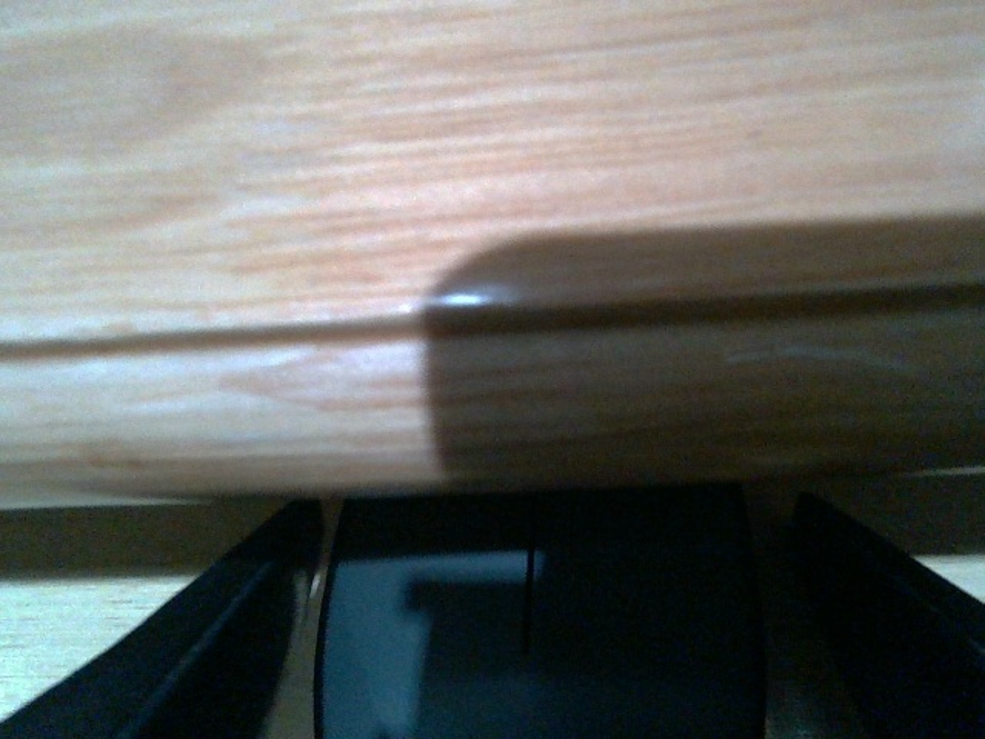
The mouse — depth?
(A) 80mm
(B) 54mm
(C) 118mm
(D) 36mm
(A) 80mm
